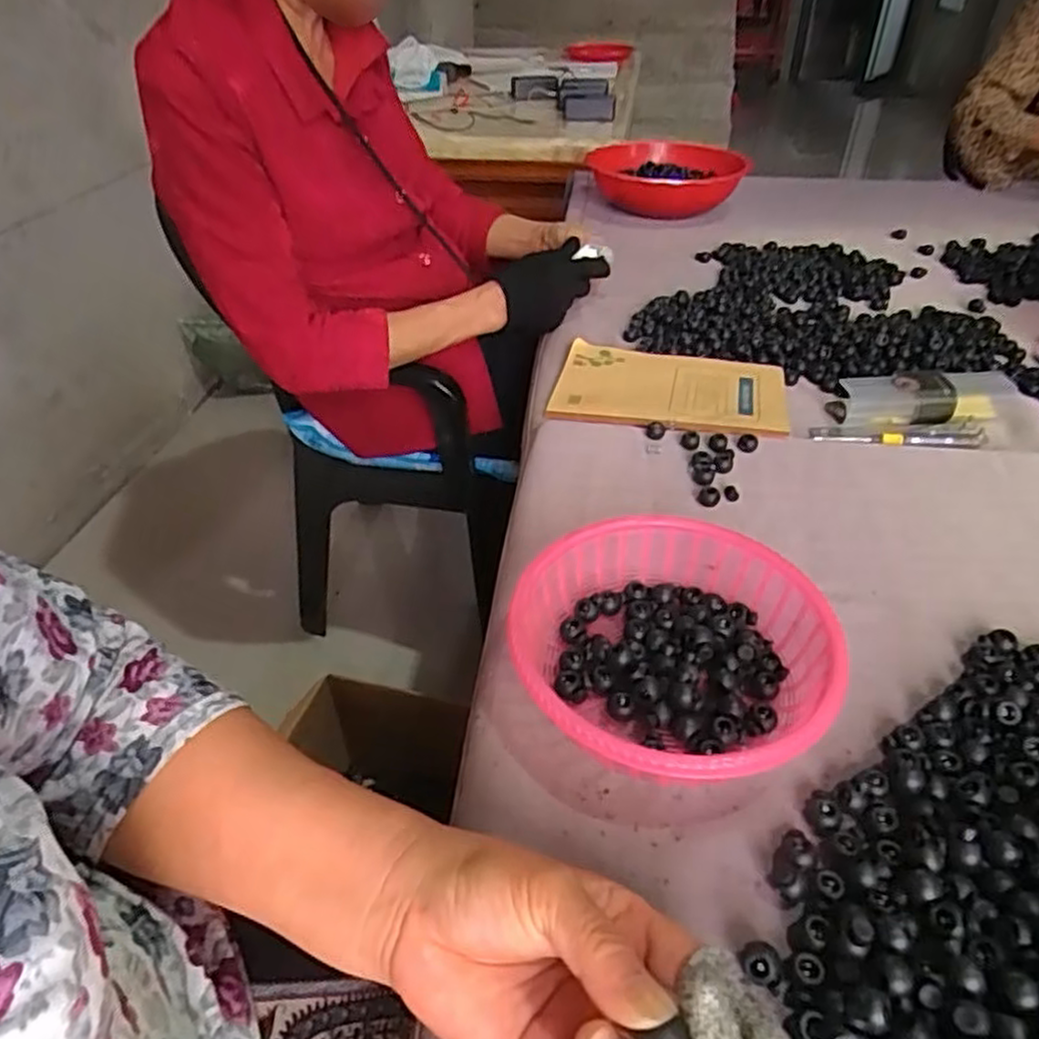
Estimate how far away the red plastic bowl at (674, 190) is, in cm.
112.9
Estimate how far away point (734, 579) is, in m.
0.371
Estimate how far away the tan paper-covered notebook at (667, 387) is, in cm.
67.7
